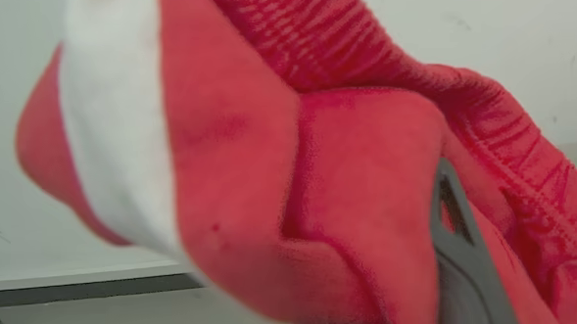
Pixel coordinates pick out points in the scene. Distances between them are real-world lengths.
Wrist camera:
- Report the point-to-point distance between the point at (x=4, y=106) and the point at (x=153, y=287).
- The real-world distance between the point at (x=4, y=106) and the point at (x=153, y=287) is approximately 404 millimeters.
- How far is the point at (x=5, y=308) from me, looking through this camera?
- From where the picture was taken, the point at (x=5, y=308) is about 1123 millimeters away.
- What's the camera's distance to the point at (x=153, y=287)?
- The point at (x=153, y=287) is at a depth of 1013 millimeters.
